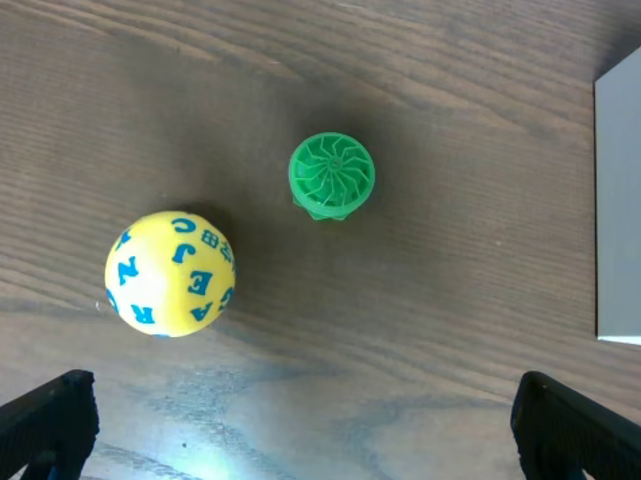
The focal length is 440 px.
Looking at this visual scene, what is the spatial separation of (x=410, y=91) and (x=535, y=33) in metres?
0.111

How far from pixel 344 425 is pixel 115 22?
30.4cm

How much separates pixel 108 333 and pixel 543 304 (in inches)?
10.62

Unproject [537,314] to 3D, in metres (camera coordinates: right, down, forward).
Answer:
(0.138, 0.048, 0.285)

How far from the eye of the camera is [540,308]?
0.286 meters

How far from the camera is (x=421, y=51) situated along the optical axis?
317 mm

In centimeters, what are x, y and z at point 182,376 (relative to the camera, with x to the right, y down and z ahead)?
(-8.0, 8.0, 25.0)

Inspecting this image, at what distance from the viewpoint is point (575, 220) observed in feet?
0.994

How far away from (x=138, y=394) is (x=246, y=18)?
0.258m

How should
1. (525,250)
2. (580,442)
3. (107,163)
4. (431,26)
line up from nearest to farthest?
1. (580,442)
2. (107,163)
3. (525,250)
4. (431,26)

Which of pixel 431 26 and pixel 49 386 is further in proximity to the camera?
pixel 431 26

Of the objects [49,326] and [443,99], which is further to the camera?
[443,99]

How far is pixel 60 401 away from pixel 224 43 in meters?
0.276

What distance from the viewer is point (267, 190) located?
0.921ft

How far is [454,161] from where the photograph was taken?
301mm

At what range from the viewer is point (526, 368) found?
27.7 centimetres

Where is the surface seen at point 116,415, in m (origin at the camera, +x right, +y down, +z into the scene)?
(-0.116, 0.100, 0.241)

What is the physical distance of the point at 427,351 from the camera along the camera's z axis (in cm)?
27.1

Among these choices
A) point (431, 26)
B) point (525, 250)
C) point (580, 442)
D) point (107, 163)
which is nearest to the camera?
point (580, 442)

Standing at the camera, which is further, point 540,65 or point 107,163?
point 540,65

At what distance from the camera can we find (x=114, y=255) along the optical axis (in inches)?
8.17

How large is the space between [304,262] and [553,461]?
0.655 ft

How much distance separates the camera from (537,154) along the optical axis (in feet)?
1.018
